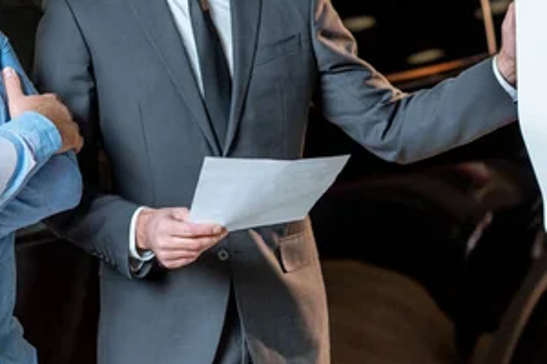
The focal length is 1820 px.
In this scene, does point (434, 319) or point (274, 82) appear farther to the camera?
point (434, 319)

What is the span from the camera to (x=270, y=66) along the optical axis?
2.86 meters

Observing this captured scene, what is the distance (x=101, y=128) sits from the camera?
2.82 m

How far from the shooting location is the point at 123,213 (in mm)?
2728

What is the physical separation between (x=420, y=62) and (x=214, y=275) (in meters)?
0.97

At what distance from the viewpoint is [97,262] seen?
10.4ft

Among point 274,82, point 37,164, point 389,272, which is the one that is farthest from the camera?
point 389,272

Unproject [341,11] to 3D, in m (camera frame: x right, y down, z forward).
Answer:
(0.13, -0.33, 3.57)

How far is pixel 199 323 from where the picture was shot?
2801mm

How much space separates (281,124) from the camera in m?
2.88

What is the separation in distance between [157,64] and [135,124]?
0.32ft

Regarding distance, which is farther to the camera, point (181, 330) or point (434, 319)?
point (434, 319)

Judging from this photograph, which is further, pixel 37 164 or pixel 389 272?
pixel 389 272

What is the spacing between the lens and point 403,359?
3590 mm

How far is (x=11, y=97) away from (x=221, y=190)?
0.32m

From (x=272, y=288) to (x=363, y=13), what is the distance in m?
0.90

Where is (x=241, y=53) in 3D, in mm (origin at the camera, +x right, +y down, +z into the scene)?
(-50, -200, 2831)

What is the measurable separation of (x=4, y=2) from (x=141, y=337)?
77cm

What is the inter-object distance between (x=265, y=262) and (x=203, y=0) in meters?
0.42

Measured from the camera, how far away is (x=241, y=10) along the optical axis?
2.85 m

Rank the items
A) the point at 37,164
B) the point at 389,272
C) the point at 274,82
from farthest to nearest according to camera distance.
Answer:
the point at 389,272 → the point at 274,82 → the point at 37,164

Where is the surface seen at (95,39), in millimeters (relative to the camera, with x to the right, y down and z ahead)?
(-274, -220, 2786)

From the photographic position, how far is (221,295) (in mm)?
2810
